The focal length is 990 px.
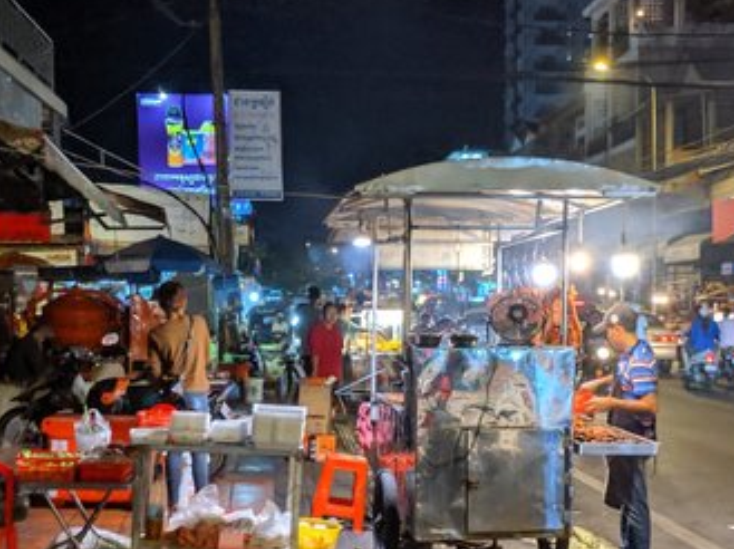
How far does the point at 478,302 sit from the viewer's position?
14169 mm

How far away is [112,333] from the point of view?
13.0 meters

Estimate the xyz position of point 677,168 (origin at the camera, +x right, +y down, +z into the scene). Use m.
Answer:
(10.20, -3.43, 33.10)

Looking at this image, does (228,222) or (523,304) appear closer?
(523,304)

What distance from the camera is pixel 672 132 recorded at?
41.6 meters

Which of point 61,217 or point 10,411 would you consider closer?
point 10,411

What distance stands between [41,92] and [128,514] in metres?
11.3

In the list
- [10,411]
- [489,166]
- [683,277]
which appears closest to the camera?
[489,166]

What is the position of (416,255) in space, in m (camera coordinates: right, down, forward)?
(0.61, -0.22, 12.45)

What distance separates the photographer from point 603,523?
29.3 ft

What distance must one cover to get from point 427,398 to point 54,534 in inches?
128

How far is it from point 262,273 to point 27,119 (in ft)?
139

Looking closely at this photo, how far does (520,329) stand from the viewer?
822cm

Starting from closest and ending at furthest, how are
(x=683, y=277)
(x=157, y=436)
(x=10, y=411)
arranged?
1. (x=157, y=436)
2. (x=10, y=411)
3. (x=683, y=277)

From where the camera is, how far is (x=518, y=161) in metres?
7.25

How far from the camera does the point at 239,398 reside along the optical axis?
1425 centimetres

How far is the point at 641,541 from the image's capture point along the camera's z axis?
6.92 metres

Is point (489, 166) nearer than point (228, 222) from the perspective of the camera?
Yes

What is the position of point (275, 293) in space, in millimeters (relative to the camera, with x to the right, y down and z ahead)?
(-4846, 1053, 52756)

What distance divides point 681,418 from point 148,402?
33.3 ft

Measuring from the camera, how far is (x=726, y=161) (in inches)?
1254

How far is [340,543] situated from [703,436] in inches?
322

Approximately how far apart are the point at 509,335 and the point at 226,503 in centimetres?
280
